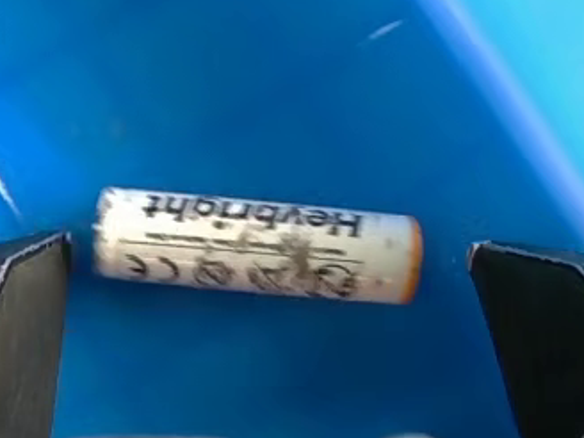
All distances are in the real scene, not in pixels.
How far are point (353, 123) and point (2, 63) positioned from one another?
0.184 feet

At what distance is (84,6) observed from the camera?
0.363ft

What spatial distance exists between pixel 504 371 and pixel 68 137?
7.2 centimetres

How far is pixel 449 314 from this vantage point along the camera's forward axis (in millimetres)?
111

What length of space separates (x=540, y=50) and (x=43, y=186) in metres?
0.085

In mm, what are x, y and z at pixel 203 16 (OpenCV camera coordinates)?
(-14, -32, 112)

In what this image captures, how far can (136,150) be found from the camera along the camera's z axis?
108mm

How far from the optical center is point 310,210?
104 mm

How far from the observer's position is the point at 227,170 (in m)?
0.109

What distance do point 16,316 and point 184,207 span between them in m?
0.033

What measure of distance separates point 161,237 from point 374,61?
0.144 ft

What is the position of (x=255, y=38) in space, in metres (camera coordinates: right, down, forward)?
(-0.006, -0.029, 0.112)

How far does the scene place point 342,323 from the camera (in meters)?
0.109

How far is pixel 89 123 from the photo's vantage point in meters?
0.108

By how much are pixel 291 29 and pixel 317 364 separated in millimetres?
52

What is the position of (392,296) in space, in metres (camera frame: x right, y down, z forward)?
(0.014, 0.011, 0.104)

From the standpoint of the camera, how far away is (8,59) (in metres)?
0.108

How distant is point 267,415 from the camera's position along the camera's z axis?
106mm
